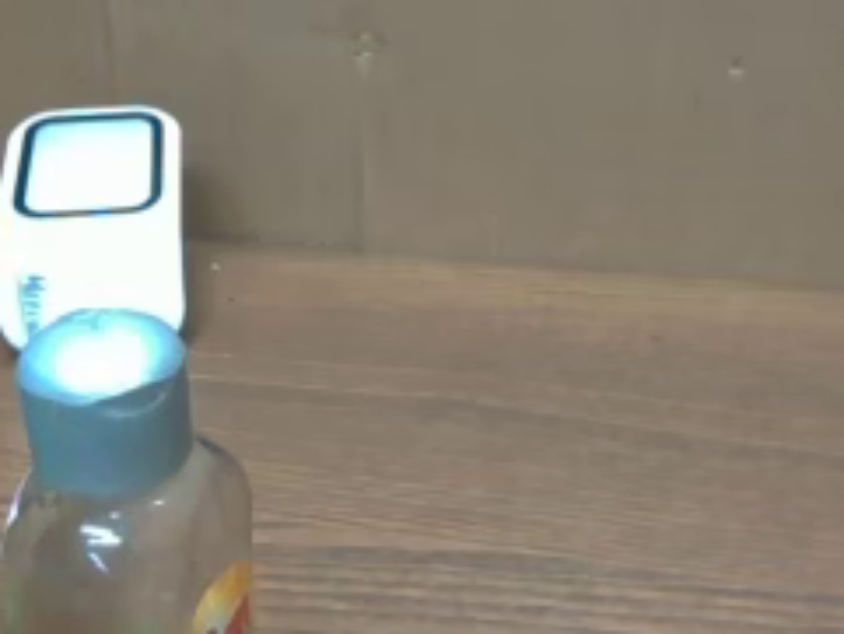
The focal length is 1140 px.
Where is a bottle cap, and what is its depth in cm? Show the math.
Location: (103, 359)
Opposite edges: (105, 313), (105, 495)
Size in the image = 495 - 313 = 182 px
Actual size ≈ 3.4 cm
Depth = focal length · actual size / size in the image = 1140 · 3.4 / 182 = 21.3 cm
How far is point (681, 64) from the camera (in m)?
0.57
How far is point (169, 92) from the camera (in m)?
0.66
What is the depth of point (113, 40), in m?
0.65
